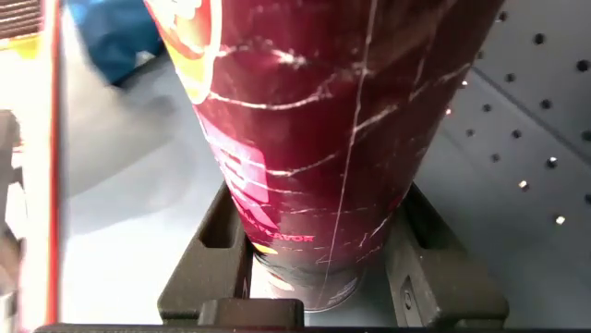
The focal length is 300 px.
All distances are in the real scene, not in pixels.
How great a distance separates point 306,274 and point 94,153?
0.762 feet

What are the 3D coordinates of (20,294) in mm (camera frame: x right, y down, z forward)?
(-171, 80, 187)

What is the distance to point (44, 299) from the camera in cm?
18.6

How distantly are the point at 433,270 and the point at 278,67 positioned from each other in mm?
66

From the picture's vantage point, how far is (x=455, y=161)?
23.7cm

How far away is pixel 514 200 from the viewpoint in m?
0.209

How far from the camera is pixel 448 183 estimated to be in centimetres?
23.0

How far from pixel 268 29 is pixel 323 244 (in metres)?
0.056

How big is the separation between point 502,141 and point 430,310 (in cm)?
17.7

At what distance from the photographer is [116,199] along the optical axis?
0.224m

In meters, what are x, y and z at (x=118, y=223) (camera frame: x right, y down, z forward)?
(-0.125, 0.041, 0.214)

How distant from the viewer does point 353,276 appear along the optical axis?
107 millimetres

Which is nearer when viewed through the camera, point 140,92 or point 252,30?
point 252,30

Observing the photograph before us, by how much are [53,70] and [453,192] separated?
389 millimetres

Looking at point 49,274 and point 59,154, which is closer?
point 49,274

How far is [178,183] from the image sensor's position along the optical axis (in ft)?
0.761

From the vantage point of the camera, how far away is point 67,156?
24.5 cm

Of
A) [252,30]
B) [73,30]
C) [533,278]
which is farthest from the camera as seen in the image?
[73,30]

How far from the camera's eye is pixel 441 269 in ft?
0.252

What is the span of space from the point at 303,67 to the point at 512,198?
0.761ft

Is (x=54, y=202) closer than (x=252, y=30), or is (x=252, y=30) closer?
(x=252, y=30)

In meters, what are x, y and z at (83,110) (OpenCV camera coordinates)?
(-0.192, -0.050, 0.273)

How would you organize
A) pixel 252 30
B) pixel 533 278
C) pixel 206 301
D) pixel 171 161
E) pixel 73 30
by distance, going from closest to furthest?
pixel 252 30, pixel 206 301, pixel 533 278, pixel 171 161, pixel 73 30
